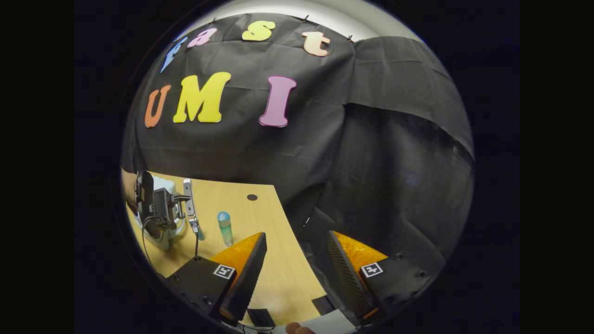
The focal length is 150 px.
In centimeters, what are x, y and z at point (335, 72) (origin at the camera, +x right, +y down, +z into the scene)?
(26.9, -77.5, 76.3)

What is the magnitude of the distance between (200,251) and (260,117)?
0.754 m

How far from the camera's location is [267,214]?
1.979 ft

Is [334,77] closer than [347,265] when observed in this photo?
No

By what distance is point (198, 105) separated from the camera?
1.922 ft

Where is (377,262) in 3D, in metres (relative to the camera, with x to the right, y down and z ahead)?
(0.054, 0.070, 0.065)

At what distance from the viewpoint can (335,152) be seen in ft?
3.280

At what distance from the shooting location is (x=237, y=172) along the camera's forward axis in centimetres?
81.9

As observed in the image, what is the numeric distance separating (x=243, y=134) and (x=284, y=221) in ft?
1.804

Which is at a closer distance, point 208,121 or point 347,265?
point 347,265

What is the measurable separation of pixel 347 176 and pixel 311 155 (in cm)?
28.8

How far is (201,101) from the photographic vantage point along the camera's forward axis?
0.581 metres

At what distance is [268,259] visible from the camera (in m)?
0.367

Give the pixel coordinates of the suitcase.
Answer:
(163, 234)

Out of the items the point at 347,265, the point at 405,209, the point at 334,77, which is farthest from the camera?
the point at 334,77

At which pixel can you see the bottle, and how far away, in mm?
(225, 228), 345 mm

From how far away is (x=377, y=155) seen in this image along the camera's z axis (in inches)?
29.04

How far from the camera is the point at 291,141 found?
0.855m

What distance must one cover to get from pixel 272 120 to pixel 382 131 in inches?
24.76
